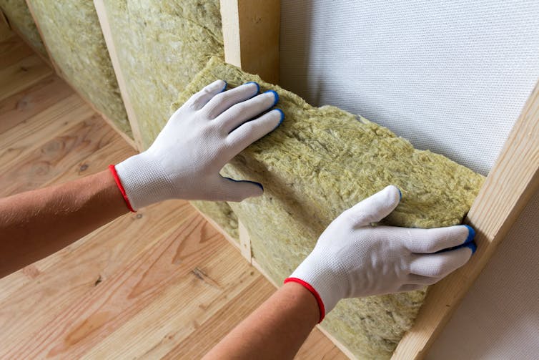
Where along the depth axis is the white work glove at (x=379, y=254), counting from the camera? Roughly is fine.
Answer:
27 in.
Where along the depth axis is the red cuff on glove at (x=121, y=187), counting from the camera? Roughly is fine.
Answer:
30 in.
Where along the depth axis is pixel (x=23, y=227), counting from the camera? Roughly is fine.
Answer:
28 in.
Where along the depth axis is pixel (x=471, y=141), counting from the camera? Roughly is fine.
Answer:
27 in.
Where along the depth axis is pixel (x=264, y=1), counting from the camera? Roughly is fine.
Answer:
30 in.
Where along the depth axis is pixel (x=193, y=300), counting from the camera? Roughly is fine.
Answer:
44 in.
